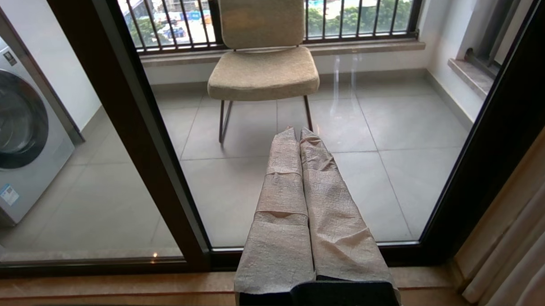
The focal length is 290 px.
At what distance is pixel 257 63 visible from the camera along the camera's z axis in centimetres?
156.2

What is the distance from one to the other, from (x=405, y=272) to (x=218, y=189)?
84.9cm

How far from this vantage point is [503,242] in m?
0.722

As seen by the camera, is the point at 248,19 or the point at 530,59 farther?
the point at 248,19

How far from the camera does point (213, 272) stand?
1132mm

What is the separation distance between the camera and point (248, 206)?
1.300 m

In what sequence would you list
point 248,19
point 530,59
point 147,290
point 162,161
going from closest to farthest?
1. point 530,59
2. point 162,161
3. point 147,290
4. point 248,19

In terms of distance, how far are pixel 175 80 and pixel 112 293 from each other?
1.304m

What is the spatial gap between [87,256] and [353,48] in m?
1.773

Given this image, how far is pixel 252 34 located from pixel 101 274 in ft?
4.277

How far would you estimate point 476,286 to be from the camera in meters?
0.853

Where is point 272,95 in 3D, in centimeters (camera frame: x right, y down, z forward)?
(0.2, -27.2, 141.1)

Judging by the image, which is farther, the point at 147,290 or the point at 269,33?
the point at 269,33

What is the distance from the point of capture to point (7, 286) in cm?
110.7

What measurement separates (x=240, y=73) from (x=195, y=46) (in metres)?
0.573

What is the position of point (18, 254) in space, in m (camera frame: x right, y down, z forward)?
(-0.993, 0.397, 1.126)

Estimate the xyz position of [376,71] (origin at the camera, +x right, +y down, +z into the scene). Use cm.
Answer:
(68.9, -53.6, 193.2)

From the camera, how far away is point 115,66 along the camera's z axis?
58.3cm

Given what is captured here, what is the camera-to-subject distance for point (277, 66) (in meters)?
1.522

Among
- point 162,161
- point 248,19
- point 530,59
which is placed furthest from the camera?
point 248,19

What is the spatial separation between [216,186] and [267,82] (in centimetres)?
55.5

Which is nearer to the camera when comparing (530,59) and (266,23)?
(530,59)

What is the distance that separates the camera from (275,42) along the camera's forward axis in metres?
1.577
